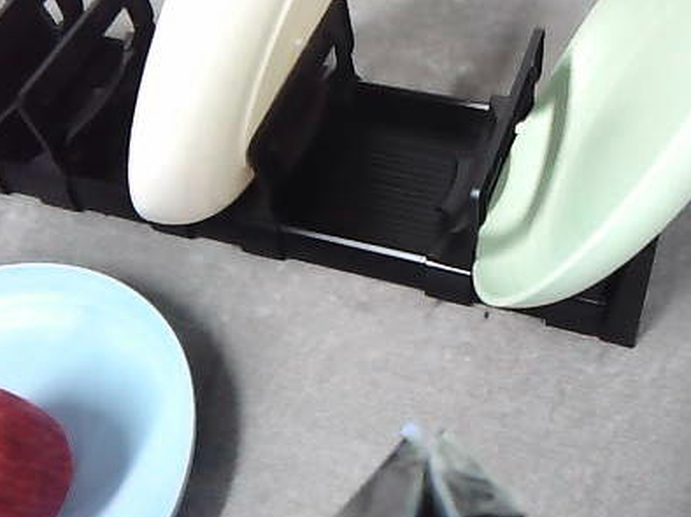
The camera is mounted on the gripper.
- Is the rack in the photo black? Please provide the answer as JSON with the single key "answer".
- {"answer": "yes"}
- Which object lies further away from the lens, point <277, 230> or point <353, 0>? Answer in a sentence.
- Point <353, 0> lies farther out.
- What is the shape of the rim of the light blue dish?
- The rim of the light blue dish is round.
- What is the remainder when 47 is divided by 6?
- The remainder is 5.
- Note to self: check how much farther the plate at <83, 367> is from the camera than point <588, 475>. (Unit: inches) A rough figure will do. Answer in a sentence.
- That's about 3 inches.
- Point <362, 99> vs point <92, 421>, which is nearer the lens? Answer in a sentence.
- Point <92, 421> is the nearer one.
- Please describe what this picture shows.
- The picture shows a black rack holding a cream dish and a pale green dish upright on a grey surface, with a light blue dish containing a red object at the lower left and part of a gripper at the bottom edge.
